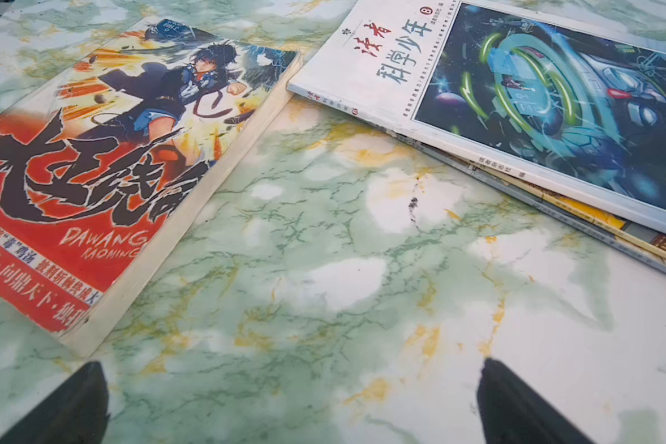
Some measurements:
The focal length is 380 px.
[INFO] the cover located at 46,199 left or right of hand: Left.
